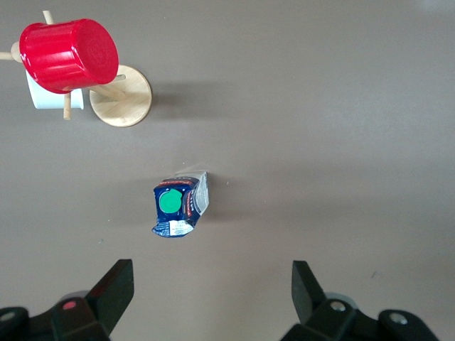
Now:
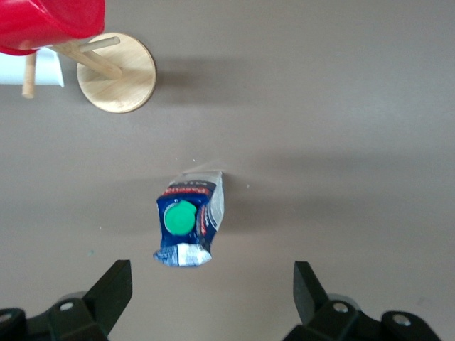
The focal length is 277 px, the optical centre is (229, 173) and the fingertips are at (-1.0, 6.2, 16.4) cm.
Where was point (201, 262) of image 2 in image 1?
[186, 232]
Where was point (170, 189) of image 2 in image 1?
[164, 182]
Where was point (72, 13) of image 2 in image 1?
[99, 69]
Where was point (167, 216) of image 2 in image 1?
[161, 200]
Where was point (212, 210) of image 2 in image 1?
[197, 200]
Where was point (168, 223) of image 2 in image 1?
[162, 205]
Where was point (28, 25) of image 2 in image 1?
[72, 77]
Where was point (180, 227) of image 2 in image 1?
[170, 208]
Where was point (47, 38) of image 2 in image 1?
[83, 84]
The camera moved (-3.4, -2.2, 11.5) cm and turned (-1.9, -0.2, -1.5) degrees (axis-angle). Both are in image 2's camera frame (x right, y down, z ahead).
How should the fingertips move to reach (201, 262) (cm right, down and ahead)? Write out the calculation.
Match in image 1: (186, 232)
Lens distortion: small
Without the rotation = (186, 232) rotated by (1.9, 0.2, 1.5) degrees = (186, 221)
Shift in y = 221 - 262 = -41 px
Pixels from centre = 221 - 173 = 48 px
Depth = (focal length * move down - pixels from centre * move ahead) / shift = (277 * (-2.2) - 48 * 11.5) / (-41) = (-609.4 - 552) / (-41) = -1161.4 / (-41) = 28.3 cm
Right of the camera = (x - centre x) * depth / focal length = (201 - 229) * 28.3 / 277 = -2.9 cm
Down from the camera = (y - centre y) * depth / focal length = (262 - 173) * 28.3 / 277 = 9.1 cm
Offset = (right, down, depth) - fingertips = (-2.9, 9.1, 28.3) - (-1.0, 6.2, 16.4) = (-1.9, 2.9, 11.9) cm
Is that point where the fingertips would close? no
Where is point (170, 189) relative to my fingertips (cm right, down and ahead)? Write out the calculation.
Match in image 1: (164, 182)
Lens distortion: small
Without the rotation = (164, 182) rotated by (1.9, 0.2, 1.5) degrees = (165, 171)
Shift in y = 171 - 189 = -18 px
Pixels from centre = 171 - 173 = -2 px
Depth = (focal length * move down - pixels from centre * move ahead) / shift = (277 * (-2.2) - (-2) * 11.5) / (-18) = (-609.4 - (-23)) / (-18) = -586.4 / (-18) = 32.6 cm
Right of the camera = (x - centre x) * depth / focal length = (170 - 229) * 32.6 / 277 = -6.9 cm
Down from the camera = (y - centre y) * depth / focal length = (189 - 173) * 32.6 / 277 = 1.9 cm
Offset = (right, down, depth) - fingertips = (-6.9, 1.9, 32.6) - (-1.0, 6.2, 16.4) = (-5.9, -4.3, 16.2) cm
Is that point where the fingertips would close? no
